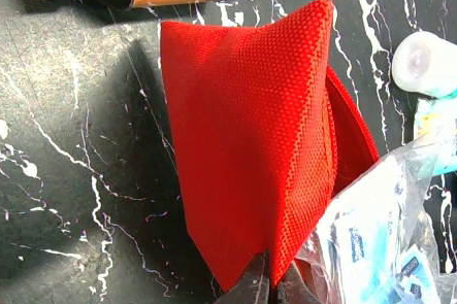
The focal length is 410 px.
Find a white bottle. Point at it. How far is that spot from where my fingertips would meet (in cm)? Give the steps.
Where the fingertips would meet: pixel (273, 265), depth ≈ 14.9 cm
White bottle: pixel (431, 66), depth ≈ 30.9 cm
Forward = object depth - fingertip depth = 30.9 - 14.9 = 16.0 cm
Right of the fingertips ≈ 12.0 cm
Down from the fingertips ≈ -13.3 cm
Total distance = sqrt(forward^2 + right^2 + down^2) = sqrt(16.0^2 + 12.0^2 + (-13.3)^2) = 24.0 cm
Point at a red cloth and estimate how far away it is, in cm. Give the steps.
Location: (261, 117)
Edges: (256, 28), (292, 258)
Apparent size = sqrt((292 - 256)^2 + (258 - 28)^2) = 233 px
Actual size ≈ 6.6 cm
Distance from the camera = focal length * actual size / apparent size = 410 * 6.6 / 233 = 11.6 cm
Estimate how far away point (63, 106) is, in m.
0.20
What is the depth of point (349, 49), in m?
0.31
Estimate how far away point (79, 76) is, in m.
0.20
